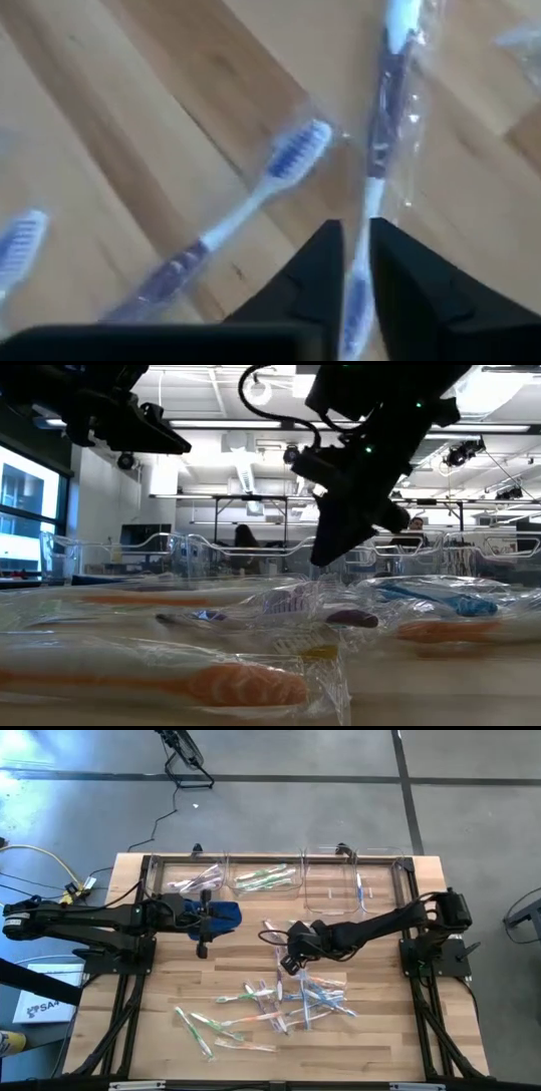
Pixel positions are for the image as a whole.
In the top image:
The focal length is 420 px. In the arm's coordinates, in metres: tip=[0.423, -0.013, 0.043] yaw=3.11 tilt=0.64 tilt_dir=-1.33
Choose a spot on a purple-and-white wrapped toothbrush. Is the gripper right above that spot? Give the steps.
Purple-and-white wrapped toothbrush: pixel (389, 72)
Going straight down, the gripper lands at: (375, 243)
Error right in the image ≈ 0.007 m
Error up in the image ≈ 0.067 m
Image right, in the arm's axes = (cos(yaw), sin(yaw)) = (cos(3.11), sin(3.11)) = (-1.000, 0.032)
Image up, in the arm's axes = (-sin(yaw), cos(yaw)) = (-0.032, -1.000)
Move = error right · image right + error up · image up = 0.007 · (-1.000, 0.032) + 0.067 · (-0.032, -1.000) = (-0.009, -0.067) m
New position = tip + move = (0.423, -0.013) + (-0.009, -0.067) = (0.414, -0.080) m
Distance to move = √((-0.009)² + (-0.067)²) = 0.068 m
Lined up (within 0.02 m)? 0.068 ≥ 0.02, so no
